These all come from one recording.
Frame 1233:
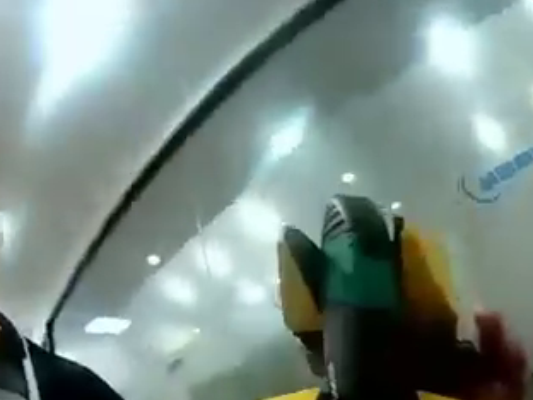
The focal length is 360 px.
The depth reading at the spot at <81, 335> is 2.44 m.
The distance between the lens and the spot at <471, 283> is 0.73 m.
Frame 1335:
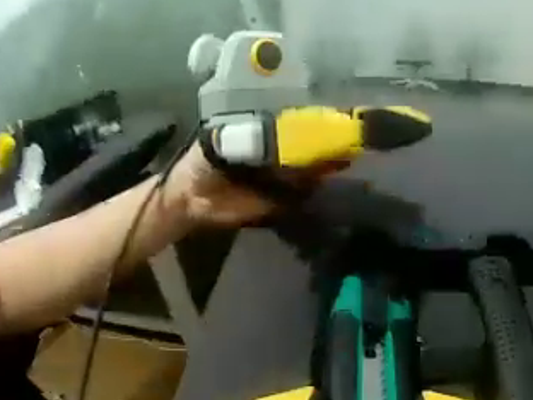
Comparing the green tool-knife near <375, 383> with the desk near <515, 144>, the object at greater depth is the desk.
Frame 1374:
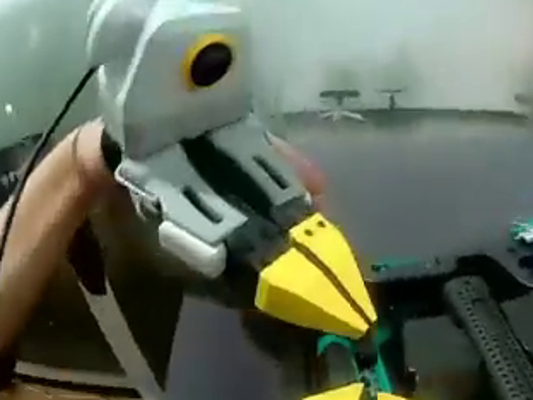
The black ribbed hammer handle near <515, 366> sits 0.11 m from the camera.
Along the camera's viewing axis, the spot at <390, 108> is 0.69 m out.
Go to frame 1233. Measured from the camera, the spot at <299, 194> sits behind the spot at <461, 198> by 0.37 m.
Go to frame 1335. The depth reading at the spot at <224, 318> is 0.21 m.
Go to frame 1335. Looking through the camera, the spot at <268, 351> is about 0.18 m away.
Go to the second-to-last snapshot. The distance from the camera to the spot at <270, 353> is 0.18 m.
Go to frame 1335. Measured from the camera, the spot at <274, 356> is 0.17 m away.
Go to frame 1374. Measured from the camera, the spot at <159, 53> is 0.14 m away.
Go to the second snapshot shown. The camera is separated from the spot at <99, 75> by 0.83 m.
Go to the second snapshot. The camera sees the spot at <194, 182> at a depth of 0.30 m.
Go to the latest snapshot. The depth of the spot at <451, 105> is 0.67 m.
